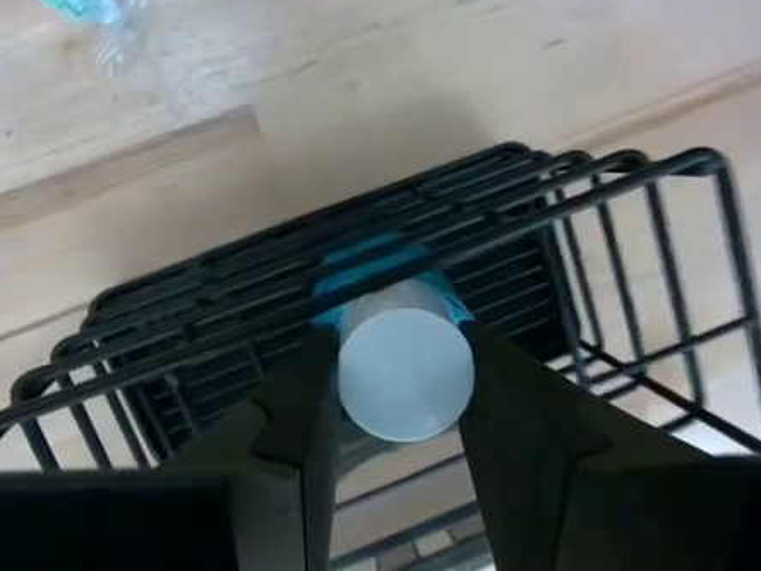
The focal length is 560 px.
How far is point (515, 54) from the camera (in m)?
0.202
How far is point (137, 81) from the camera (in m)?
0.182
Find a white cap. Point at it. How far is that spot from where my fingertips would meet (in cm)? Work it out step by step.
Where the fingertips would meet: at (407, 352), depth ≈ 10.9 cm
White cap: at (403, 359), depth ≈ 9.0 cm
Forward = object depth - fingertip depth = 9.0 - 10.9 = -1.9 cm
Right of the fingertips ≈ -0.2 cm
Down from the fingertips ≈ -0.2 cm
Distance = sqrt(forward^2 + right^2 + down^2) = sqrt((-1.9)^2 + (-0.2)^2 + (-0.2)^2) = 1.9 cm
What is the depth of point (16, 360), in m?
0.193
